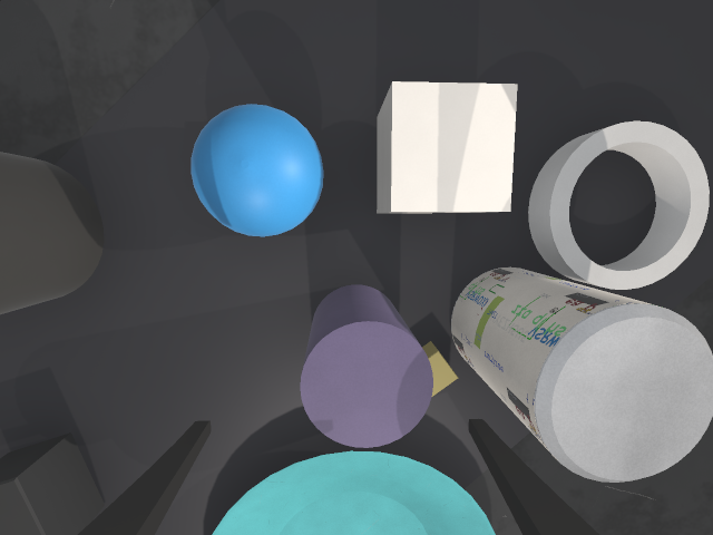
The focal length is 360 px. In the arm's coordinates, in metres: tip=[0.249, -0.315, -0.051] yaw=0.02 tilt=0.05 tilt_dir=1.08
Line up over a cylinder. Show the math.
Cylinder: at (363, 370)
Spot straight below the gripper: (340, 394)
Error right in the picture ≈ 0.009 m
Error up in the picture ≈ 0.011 m
Picture right, in the arm's axes = (cos(yaw), sin(yaw)) = (cos(0.02), sin(0.02)) = (1.000, 0.020)
Picture up, in the arm's axes = (-sin(yaw), cos(yaw)) = (-0.020, 1.000)
Move = error right × picture right + error up × picture up = 0.009 × (1.000, 0.020) + 0.011 × (-0.020, 1.000) = (0.009, 0.011) m
Goal = tip + move = (0.249, -0.315) + (0.009, 0.011) = (0.258, -0.304) m
Distance to move = √(0.009² + 0.011²) = 0.014 m
Lined up before the move (within 0.02 m)? 0.014 < 0.02, so yes
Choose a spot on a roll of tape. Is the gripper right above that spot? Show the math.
Roll of tape: at (672, 208)
Spot straight below the gripper: (340, 394)
Error right in the picture ≈ 0.211 m
Error up in the picture ≈ 0.085 m
Picture right, in the arm's axes = (cos(yaw), sin(yaw)) = (cos(0.02), sin(0.02)) = (1.000, 0.020)
Picture up, in the arm's axes = (-sin(yaw), cos(yaw)) = (-0.020, 1.000)
Move = error right × picture right + error up × picture up = 0.211 × (1.000, 0.020) + 0.085 × (-0.020, 1.000) = (0.209, 0.089) m
Goal = tip + move = (0.249, -0.315) + (0.209, 0.089) = (0.458, -0.226) m
Distance to move = √(0.209² + 0.089²) = 0.227 m
Lined up (within 0.02 m)? 0.227 ≥ 0.02, so no
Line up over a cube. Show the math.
Cube: at (446, 147)
Spot straight below the gripper: (340, 394)
Error right in the picture ≈ 0.048 m
Error up in the picture ≈ 0.109 m
Picture right, in the arm's axes = (cos(yaw), sin(yaw)) = (cos(0.02), sin(0.02)) = (1.000, 0.020)
Picture up, in the arm's axes = (-sin(yaw), cos(yaw)) = (-0.020, 1.000)
Move = error right × picture right + error up × picture up = 0.048 × (1.000, 0.020) + 0.109 × (-0.020, 1.000) = (0.046, 0.110) m
Goal = tip + move = (0.249, -0.315) + (0.046, 0.110) = (0.295, -0.205) m
Distance to move = √(0.046² + 0.110²) = 0.119 m
Lined up before the move (within 0.02 m)? 0.119 ≥ 0.02, so no
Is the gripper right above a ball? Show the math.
Ball: at (256, 169)
Spot straight below the gripper: (340, 394)
Error right in the picture ≈ -0.038 m
Error up in the picture ≈ 0.096 m
Picture right, in the arm's axes = (cos(yaw), sin(yaw)) = (cos(0.02), sin(0.02)) = (1.000, 0.020)
Picture up, in the arm's axes = (-sin(yaw), cos(yaw)) = (-0.020, 1.000)
Move = error right × picture right + error up × picture up = -0.038 × (1.000, 0.020) + 0.096 × (-0.020, 1.000) = (-0.040, 0.095) m
Goal = tip + move = (0.249, -0.315) + (-0.040, 0.095) = (0.209, -0.220) m
Distance to move = √((-0.040)² + 0.095²) = 0.103 m
Lined up (within 0.02 m)? 0.103 ≥ 0.02, so no
